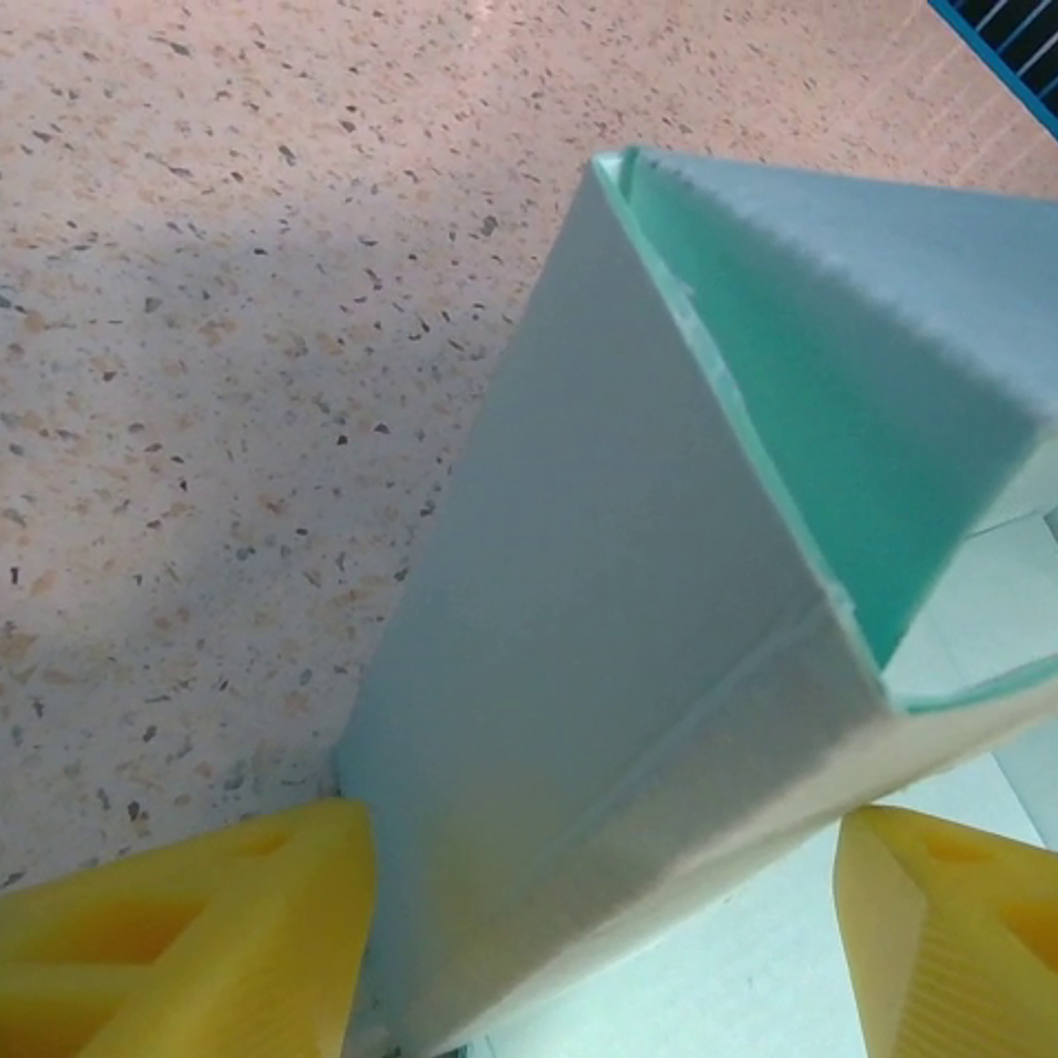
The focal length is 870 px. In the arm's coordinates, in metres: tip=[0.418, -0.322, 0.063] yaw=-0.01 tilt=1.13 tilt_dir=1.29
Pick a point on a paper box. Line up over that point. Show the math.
Paper box: pixel (844, 470)
Going straight down, the gripper lands at: (447, 915)
Offset right in the image: about -0.013 m (as if seen from straight overhead; perspective puts the point's pixel right of the landing spot)
Offset up in the image: about 0.009 m
Image right, in the arm's axes = (cos(yaw), sin(yaw)) = (cos(-0.01), sin(-0.01)) = (1.000, -0.010)
Image up, in the arm's axes = (-sin(yaw), cos(yaw)) = (0.010, 1.000)
Move = offset right * image right + offset up * image up = -0.013 * (1.000, -0.010) + 0.009 * (0.010, 1.000) = (-0.013, 0.009) m
Target = tip + move = (0.418, -0.322) + (-0.013, 0.009) = (0.405, -0.313) m
Distance to move = sqrt((-0.013)^2 + 0.009^2) = 0.016 m
Lined up already (within 0.02 m)? 0.016 < 0.02, so yes
